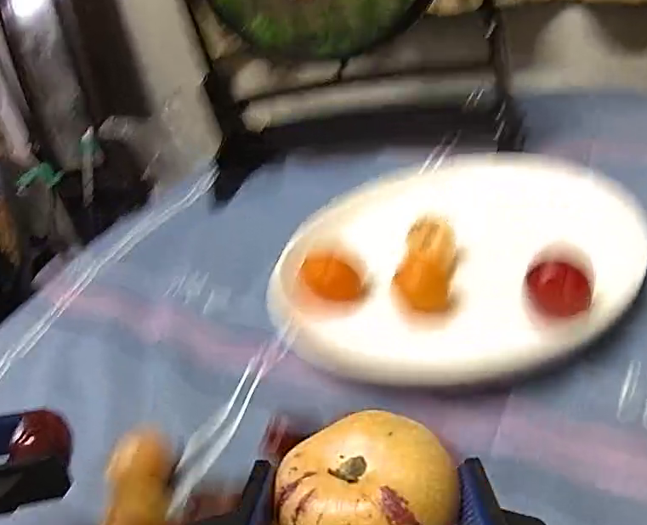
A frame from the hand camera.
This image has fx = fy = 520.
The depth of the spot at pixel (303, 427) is 28.1 cm.
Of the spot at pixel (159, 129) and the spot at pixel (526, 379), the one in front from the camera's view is the spot at pixel (526, 379).
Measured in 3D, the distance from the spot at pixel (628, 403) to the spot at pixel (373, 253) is 22.6 cm.
